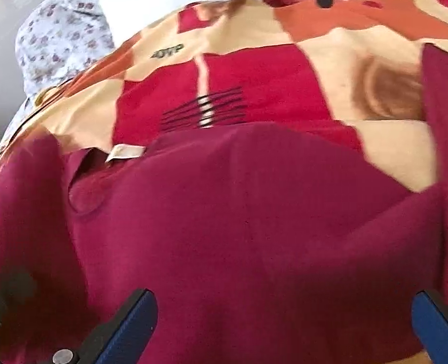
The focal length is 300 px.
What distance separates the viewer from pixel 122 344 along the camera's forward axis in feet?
0.269

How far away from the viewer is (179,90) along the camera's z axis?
373mm

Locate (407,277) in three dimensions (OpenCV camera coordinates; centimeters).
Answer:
(9.8, 5.2, 13.7)

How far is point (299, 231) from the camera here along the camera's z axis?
166mm

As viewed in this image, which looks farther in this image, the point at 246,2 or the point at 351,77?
the point at 246,2

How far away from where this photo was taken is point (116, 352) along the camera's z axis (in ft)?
0.255

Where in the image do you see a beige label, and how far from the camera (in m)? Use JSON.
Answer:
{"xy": [125, 152], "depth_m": 0.298}

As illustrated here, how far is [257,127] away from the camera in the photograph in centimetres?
21.7

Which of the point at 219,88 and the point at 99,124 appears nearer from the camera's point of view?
the point at 219,88

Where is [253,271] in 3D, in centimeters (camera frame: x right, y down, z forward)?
(1.5, 4.8, 15.7)

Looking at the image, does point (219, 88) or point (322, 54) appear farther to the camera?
point (219, 88)

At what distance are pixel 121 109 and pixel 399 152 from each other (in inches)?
13.55

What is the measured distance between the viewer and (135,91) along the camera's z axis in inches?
15.81

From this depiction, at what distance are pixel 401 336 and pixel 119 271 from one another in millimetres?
176

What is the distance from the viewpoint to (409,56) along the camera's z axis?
11.16 inches

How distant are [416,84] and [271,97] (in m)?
0.158

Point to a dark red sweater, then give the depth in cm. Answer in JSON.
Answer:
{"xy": [257, 229], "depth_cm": 17.0}

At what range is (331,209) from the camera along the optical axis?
0.173m

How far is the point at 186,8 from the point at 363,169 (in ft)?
1.397
